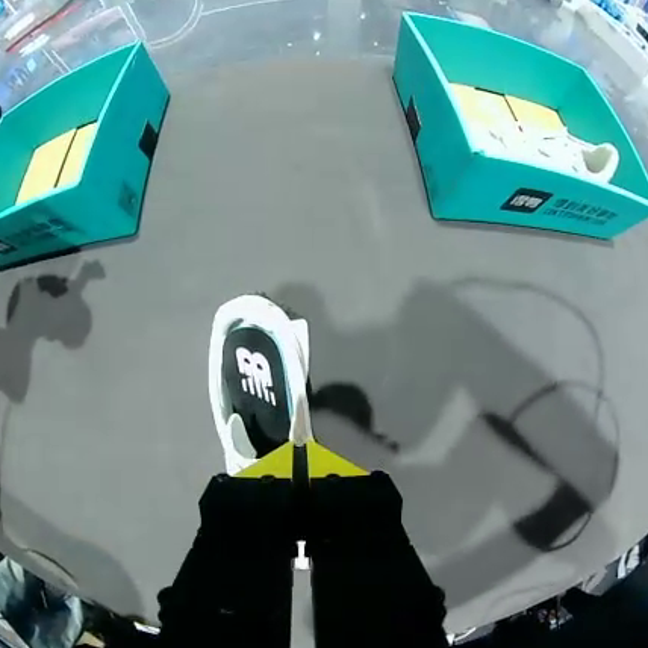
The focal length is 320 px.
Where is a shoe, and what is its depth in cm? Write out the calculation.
Position in the image: (258, 342)
Edge pixels: (209, 386), (306, 383)
Size in the image = sqrt((306 - 209)^2 + (386 - 383)^2) = 97 px
Actual size ≈ 8.6 cm
Depth = focal length * actual size / size in the image = 320 * 8.6 / 97 = 28.4 cm
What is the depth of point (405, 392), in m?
0.340
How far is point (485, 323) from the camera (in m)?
0.344
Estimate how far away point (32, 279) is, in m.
0.403
